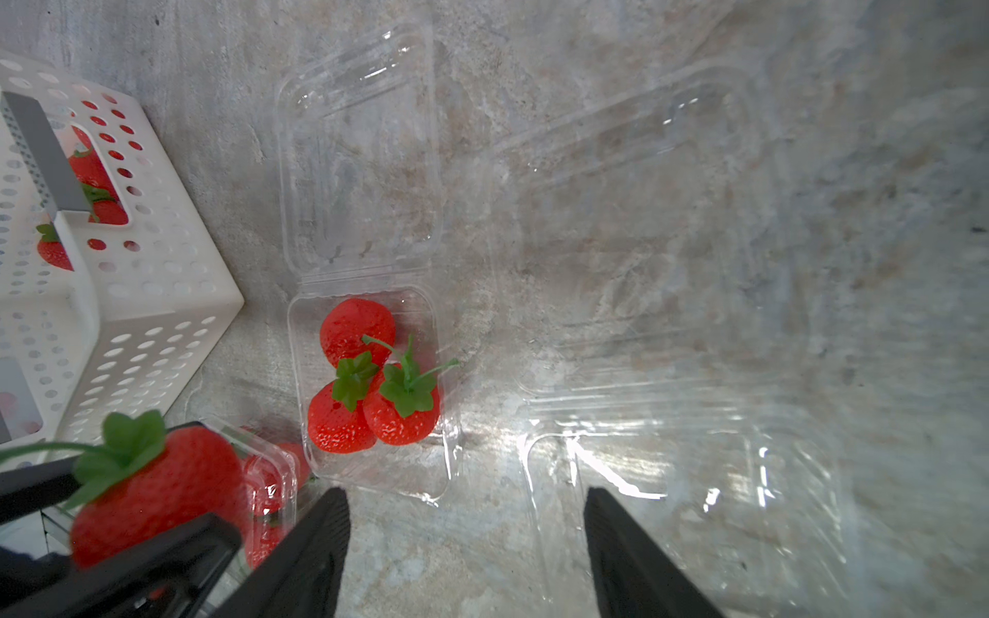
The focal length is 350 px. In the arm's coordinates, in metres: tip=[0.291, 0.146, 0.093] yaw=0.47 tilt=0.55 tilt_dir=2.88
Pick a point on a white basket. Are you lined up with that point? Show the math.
White basket: at (111, 331)
Spot straight below the gripper: (545, 401)
Offset right in the picture: about -0.219 m
Offset up in the picture: about 0.027 m
Picture right, in the arm's axes = (cos(yaw), sin(yaw)) = (cos(0.47), sin(0.47)) = (0.892, 0.453)
Picture up, in the arm's axes = (-sin(yaw), cos(yaw)) = (-0.453, 0.892)
Move = offset right * picture right + offset up * picture up = -0.219 * (0.892, 0.453) + 0.027 * (-0.453, 0.892) = (-0.208, -0.075) m
Goal = tip + move = (0.291, 0.146) + (-0.208, -0.075) = (0.083, 0.071) m
Length of the move = sqrt((-0.208)^2 + (-0.075)^2) = 0.221 m
Lined up (within 0.02 m)? 0.221 >= 0.02, so no
